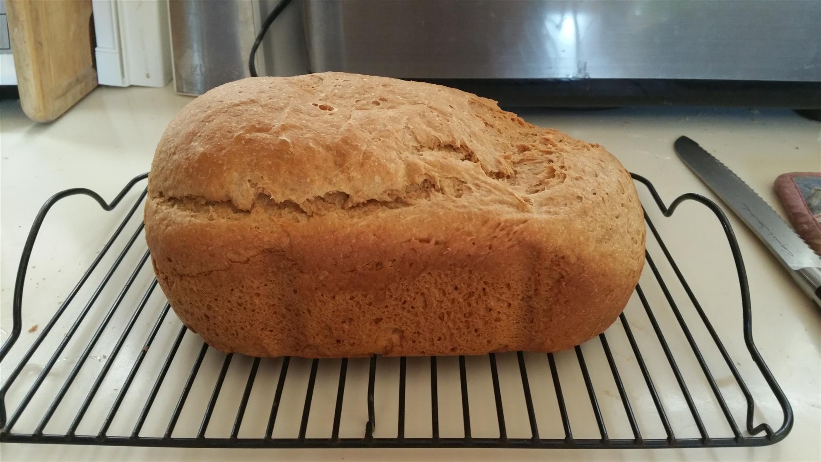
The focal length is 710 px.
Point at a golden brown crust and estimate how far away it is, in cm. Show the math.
Position in the image: (383, 221)
Edge pixels: (149, 200), (642, 246)
Size in the image = √((642 - 149)² + (246 - 200)²) = 495 px
True size ≈ 22.5 cm
Distance from the camera = focal length · true size / size in the image = 710 · 22.5 / 495 = 32.3 cm
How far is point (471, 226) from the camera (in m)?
0.31
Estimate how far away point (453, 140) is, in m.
0.34
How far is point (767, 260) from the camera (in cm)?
42.1
